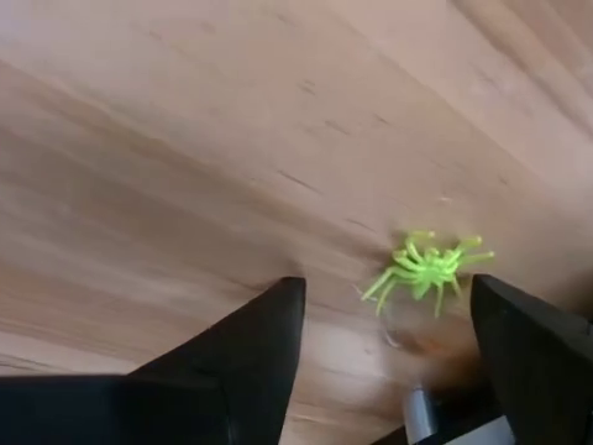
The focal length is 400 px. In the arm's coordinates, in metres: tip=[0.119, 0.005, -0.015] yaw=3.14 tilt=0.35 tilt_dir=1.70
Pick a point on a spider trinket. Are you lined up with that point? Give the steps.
Spider trinket: at (424, 271)
Going straight down, the gripper lands at: (393, 288)
Error right in the image ~ 0.008 m
Error up in the image ~ 0.007 m
Image right, in the arm's axes = (cos(yaw), sin(yaw)) = (cos(3.14), sin(3.14)) = (-1.000, 0.002)
Image up, in the arm's axes = (-sin(yaw), cos(yaw)) = (-0.002, -1.000)
Move = error right * image right + error up * image up = 0.008 * (-1.000, 0.002) + 0.007 * (-0.002, -1.000) = (-0.008, -0.007) m
Goal = tip + move = (0.119, 0.005) + (-0.008, -0.007) = (0.111, -0.002) m
Length of the move = sqrt((-0.008)**2 + (-0.007)**2) = 0.011 m
Lined up (within 0.02 m)? 0.011 < 0.02, so yes
